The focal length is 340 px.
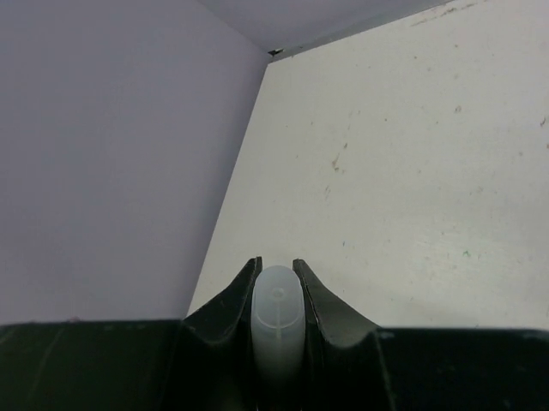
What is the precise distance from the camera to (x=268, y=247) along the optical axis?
1.896ft

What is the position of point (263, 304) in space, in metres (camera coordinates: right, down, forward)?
(-0.004, 0.024, 0.085)

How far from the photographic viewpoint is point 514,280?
30.3cm

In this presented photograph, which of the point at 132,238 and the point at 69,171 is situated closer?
the point at 69,171

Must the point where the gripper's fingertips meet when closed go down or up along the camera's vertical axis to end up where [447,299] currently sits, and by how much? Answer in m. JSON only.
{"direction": "down", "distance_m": 0.072}

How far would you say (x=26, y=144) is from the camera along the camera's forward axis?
1.832ft

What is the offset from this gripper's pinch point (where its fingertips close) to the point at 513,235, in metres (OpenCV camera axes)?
(0.219, 0.006, 0.164)

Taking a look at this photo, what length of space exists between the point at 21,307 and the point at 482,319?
0.707 m

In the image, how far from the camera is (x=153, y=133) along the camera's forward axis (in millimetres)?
680

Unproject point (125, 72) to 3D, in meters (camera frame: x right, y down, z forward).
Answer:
(-0.295, -0.262, 0.632)

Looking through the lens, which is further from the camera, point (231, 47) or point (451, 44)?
point (231, 47)

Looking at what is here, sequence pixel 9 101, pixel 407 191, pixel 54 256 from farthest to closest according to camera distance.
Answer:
pixel 54 256
pixel 9 101
pixel 407 191

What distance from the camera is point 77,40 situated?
58.0 centimetres

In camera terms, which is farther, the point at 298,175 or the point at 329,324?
the point at 298,175

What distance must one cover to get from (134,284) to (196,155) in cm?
30.4

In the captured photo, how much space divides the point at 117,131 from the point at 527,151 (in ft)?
2.107

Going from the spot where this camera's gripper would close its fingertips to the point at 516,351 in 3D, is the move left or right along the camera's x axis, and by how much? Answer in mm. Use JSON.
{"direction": "right", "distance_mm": 24}

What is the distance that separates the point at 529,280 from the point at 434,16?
14.21 inches

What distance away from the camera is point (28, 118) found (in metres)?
0.556

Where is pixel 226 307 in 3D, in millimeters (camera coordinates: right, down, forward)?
(-14, 26, 89)

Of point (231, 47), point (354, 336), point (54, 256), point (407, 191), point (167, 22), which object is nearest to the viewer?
point (354, 336)

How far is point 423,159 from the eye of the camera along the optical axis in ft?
1.326

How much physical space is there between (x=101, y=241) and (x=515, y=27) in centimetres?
71.8

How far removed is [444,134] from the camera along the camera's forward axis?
0.393 metres

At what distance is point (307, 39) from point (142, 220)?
0.503 metres

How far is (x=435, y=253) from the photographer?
0.363 m

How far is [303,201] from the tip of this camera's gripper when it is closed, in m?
0.397
